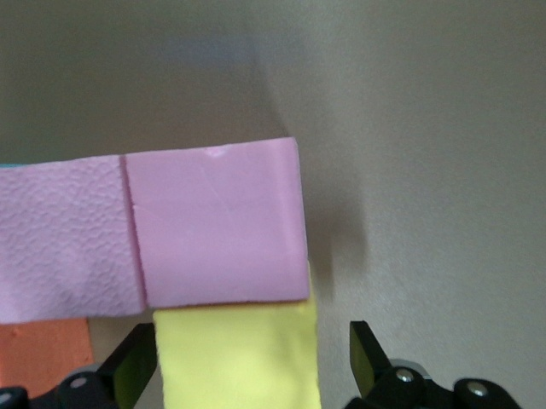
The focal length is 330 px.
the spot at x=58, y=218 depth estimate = 120 mm
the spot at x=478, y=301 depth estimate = 179 mm
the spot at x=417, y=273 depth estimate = 179 mm
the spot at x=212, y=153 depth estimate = 118 mm
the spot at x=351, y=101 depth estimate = 170 mm
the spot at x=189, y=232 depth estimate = 121 mm
